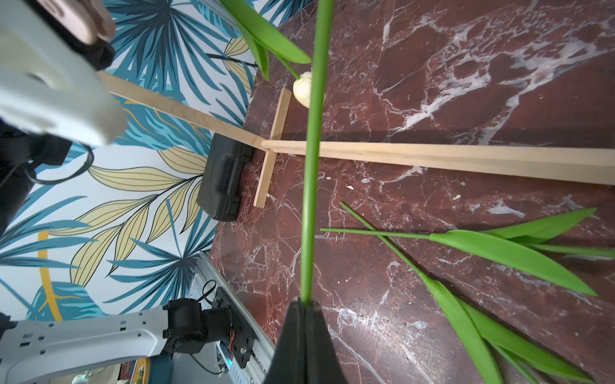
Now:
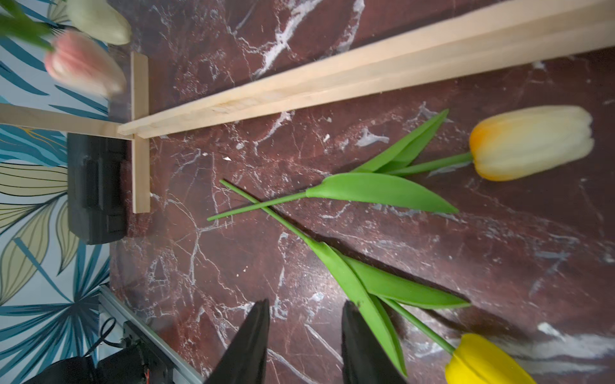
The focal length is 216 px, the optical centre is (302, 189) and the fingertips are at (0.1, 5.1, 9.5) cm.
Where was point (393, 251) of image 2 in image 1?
[511, 310]
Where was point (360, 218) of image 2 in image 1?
[480, 272]
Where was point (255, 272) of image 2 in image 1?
[357, 285]
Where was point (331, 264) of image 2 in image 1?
[443, 301]
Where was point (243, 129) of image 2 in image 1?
[372, 169]
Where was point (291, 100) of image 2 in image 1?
[434, 163]
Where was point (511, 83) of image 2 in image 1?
out of view
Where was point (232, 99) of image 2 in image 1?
[383, 151]
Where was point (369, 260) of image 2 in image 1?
[483, 310]
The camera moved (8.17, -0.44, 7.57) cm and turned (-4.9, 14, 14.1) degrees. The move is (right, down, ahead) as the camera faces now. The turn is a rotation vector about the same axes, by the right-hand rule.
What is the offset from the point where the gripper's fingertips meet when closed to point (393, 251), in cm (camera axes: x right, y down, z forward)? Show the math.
Match in image 1: (511, 310)
Lens distortion: small
With the camera's turn undone = (511, 310) rotated by (4.9, -14, -14.1) degrees = (438, 231)
Parallax in x = 438 - 393 = 45 px
Pixels from centre = 438 - 302 = 136 px
Depth = (focal length × move right - pixels from centre × move ahead) / parallax = (216 × 8.17 - 136 × 7.57) / 45 = (1764.72 - 1029.52) / 45 = 735.2 / 45 = 16.3 cm
Right of the camera ≈ 6.9 cm
Down from the camera ≈ 4.4 cm
Offset = (right, down, depth) - fingertips = (6.9, 4.4, 16.3) - (0.1, 5.1, 9.5) = (6.8, -0.7, 6.8) cm
Would the fingertips close on that exact spot? no
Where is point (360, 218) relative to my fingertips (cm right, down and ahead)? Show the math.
Match in image 1: (480, 272)
Lens distortion: small
With the camera's turn undone = (480, 272) rotated by (4.9, -14, -14.1) degrees = (413, 209)
Parallax in x = 413 - 360 = 53 px
Pixels from centre = 413 - 302 = 111 px
Depth = (focal length × move right - pixels from centre × move ahead) / parallax = (216 × 8.17 - 111 × 7.57) / 53 = (1764.72 - 840.27) / 53 = 924.45 / 53 = 17.4 cm
Right of the camera = (x - centre x) × depth / focal length = (360 - 302) × 17.4 / 216 = 4.7 cm
Down from the camera = (y - centre y) × depth / focal length = (218 - 189) × 17.4 / 216 = 2.3 cm
Offset = (right, down, depth) - fingertips = (4.7, 2.3, 17.4) - (0.1, 5.1, 9.5) = (4.6, -2.8, 7.9) cm
Would the fingertips close on that exact spot? no
